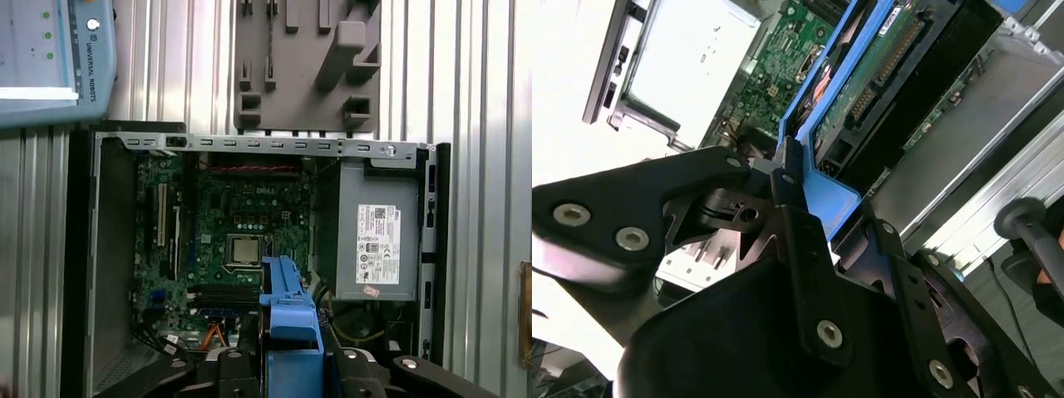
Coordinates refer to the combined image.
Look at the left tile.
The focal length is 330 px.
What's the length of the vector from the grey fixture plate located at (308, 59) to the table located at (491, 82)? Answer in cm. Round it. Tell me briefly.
Roughly 28 cm in a straight line.

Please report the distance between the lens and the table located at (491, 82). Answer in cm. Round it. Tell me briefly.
I'd say 48 cm.

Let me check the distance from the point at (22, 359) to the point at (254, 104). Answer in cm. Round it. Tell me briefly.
It comes to 50 cm.

